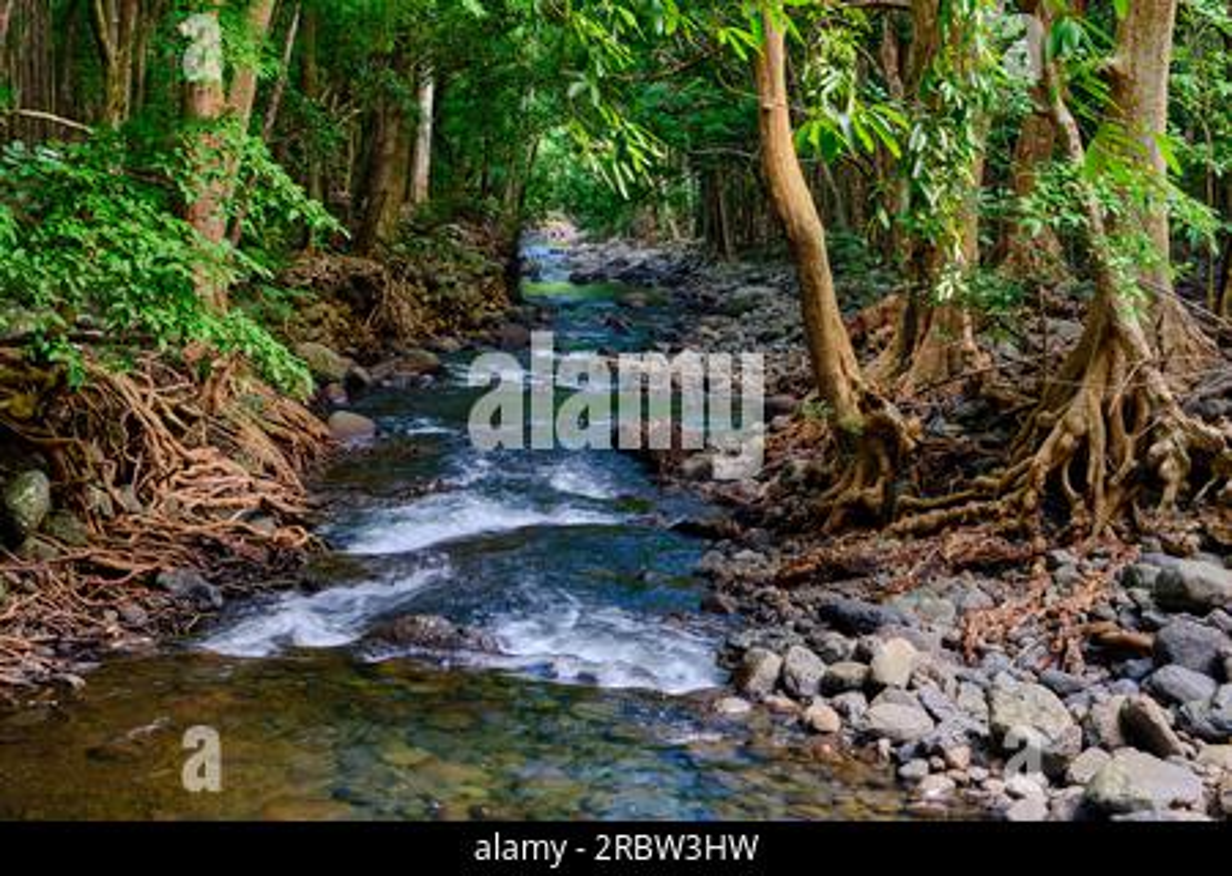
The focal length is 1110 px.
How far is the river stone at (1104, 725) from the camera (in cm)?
549.2
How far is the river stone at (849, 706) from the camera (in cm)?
609.8
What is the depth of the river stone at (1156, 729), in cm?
530.1
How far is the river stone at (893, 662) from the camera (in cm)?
627.3
